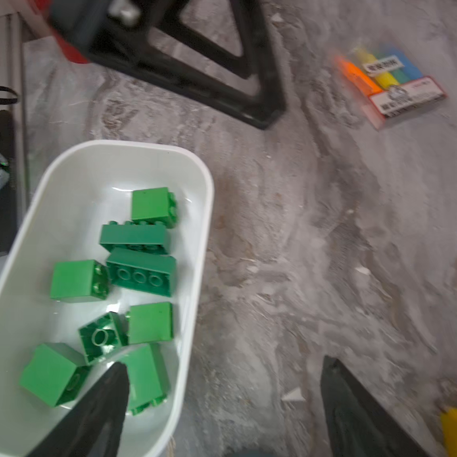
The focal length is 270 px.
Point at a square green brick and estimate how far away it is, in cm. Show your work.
Location: (79, 280)
Opposite edges: (77, 261), (80, 301)
Size in pixels = √((80 - 77)² + (301 - 261)²) = 40 px
Real size ≈ 3.5 cm
Distance from the camera = focal length · real size / size in pixels = 270 · 3.5 / 40 = 23.6 cm
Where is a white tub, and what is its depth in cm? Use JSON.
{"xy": [89, 181], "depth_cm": 28.9}
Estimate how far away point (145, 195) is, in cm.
27.5
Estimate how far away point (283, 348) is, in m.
0.249
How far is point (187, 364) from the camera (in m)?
0.188
